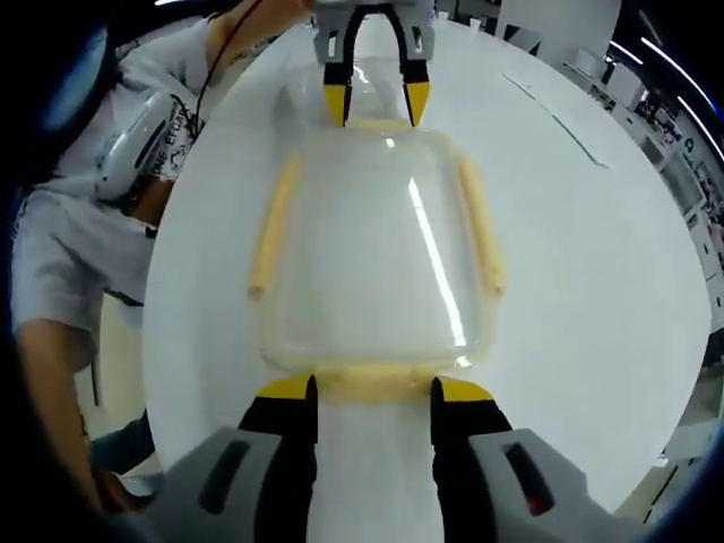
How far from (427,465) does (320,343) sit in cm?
9.8

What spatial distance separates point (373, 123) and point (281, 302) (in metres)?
0.194

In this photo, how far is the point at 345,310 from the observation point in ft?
0.456

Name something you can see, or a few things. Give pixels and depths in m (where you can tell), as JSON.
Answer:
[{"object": "box", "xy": [373, 249], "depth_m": 0.154}, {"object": "person", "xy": [79, 226]}]

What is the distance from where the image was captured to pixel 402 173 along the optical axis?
18.0 cm

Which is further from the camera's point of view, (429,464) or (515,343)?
(515,343)

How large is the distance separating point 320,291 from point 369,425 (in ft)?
0.279

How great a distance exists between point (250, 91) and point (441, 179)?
381mm

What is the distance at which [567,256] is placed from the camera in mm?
152

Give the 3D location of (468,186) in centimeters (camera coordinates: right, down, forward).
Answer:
(7.6, -7.3, 17.6)

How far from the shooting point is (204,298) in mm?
142

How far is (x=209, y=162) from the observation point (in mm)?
201

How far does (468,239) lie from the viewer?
0.514 feet

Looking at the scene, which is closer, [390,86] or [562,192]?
[562,192]

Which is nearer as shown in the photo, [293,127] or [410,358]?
[410,358]

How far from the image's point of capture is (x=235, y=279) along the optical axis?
0.483 ft

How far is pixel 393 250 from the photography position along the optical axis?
153 millimetres

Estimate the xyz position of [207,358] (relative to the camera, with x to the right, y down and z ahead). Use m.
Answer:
(-0.115, 0.056, 0.126)
